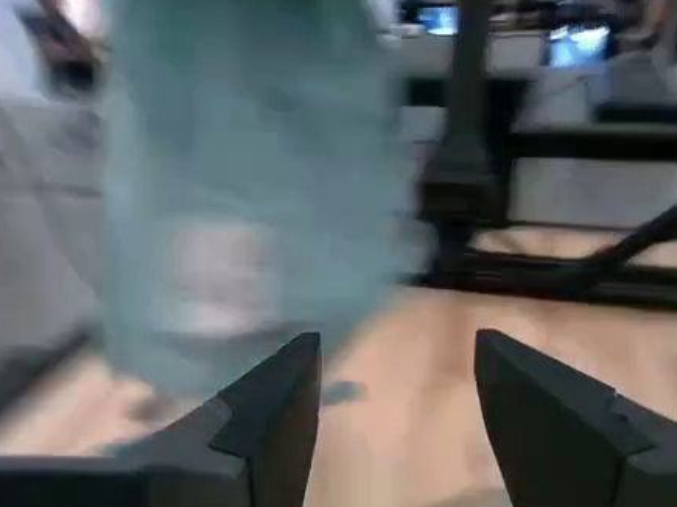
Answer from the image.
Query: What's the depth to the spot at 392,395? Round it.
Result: About 45 centimetres.
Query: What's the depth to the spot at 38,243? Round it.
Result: About 262 centimetres.
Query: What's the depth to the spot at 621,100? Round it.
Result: About 81 centimetres.
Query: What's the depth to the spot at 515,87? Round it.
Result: About 82 centimetres.
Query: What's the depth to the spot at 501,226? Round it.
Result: About 74 centimetres.
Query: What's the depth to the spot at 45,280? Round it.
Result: About 227 centimetres.
